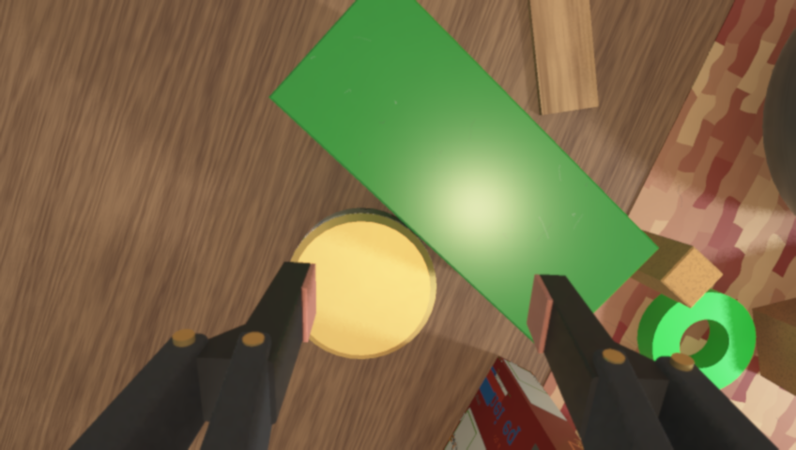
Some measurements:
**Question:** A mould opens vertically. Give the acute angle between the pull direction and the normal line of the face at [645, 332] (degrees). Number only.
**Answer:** 90

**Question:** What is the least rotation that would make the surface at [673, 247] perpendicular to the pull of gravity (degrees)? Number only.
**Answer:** 90

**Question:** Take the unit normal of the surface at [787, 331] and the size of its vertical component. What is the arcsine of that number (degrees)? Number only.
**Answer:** 0

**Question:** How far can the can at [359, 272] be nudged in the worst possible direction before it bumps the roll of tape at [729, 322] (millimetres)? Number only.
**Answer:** 140

